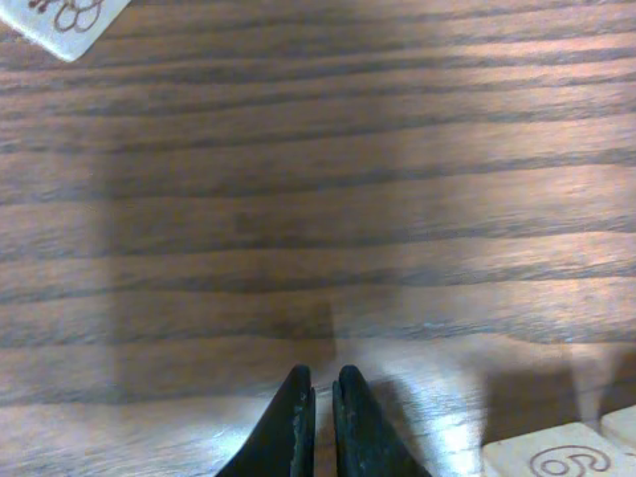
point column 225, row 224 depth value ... 4 inches
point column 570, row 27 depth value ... 4 inches
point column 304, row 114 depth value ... 4 inches
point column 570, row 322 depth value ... 4 inches
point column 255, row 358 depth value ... 4 inches
